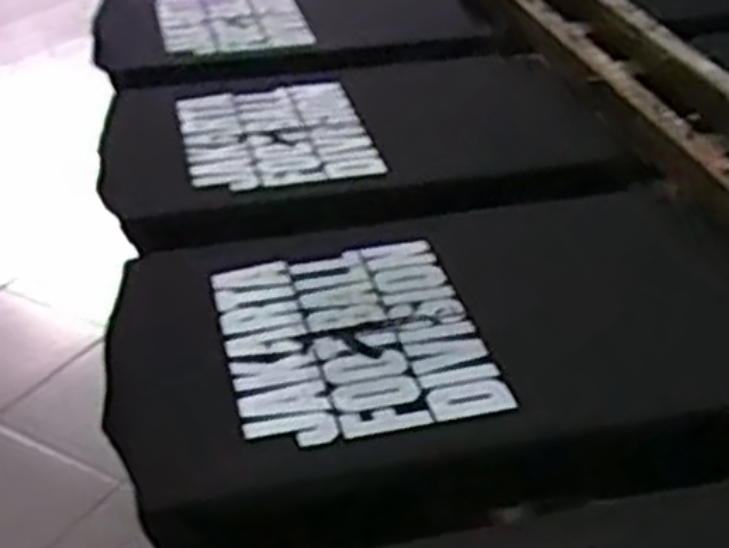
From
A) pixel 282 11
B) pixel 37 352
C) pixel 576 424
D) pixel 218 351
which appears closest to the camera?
pixel 576 424

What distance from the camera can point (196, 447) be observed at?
3.073 feet

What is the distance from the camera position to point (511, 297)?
3.585 feet

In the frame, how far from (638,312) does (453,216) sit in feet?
0.889

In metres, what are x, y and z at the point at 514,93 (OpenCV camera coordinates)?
(0.217, -0.261, 1.541)

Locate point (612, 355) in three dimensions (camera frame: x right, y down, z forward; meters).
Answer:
(0.228, 0.075, 0.973)

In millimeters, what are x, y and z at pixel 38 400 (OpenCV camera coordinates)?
(-734, 286, 2452)

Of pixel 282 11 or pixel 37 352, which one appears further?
pixel 37 352

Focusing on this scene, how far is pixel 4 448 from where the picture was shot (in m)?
2.348

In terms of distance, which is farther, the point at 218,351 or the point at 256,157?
the point at 256,157

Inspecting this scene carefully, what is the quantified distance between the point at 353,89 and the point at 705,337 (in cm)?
76.0

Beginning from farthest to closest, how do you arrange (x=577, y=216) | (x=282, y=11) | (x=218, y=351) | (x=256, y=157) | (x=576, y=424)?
1. (x=282, y=11)
2. (x=256, y=157)
3. (x=577, y=216)
4. (x=218, y=351)
5. (x=576, y=424)

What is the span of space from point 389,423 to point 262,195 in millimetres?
438

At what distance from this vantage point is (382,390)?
97.1 cm

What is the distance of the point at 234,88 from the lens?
5.304 feet

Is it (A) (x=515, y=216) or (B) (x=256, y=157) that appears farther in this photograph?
(B) (x=256, y=157)

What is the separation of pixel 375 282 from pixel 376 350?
124 mm

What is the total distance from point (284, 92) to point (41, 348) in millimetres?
1244

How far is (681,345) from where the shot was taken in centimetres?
97.0

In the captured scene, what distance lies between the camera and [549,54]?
63.79 inches

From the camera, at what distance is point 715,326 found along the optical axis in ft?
3.279

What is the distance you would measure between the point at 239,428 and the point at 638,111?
2.542 feet

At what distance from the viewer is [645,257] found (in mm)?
1113
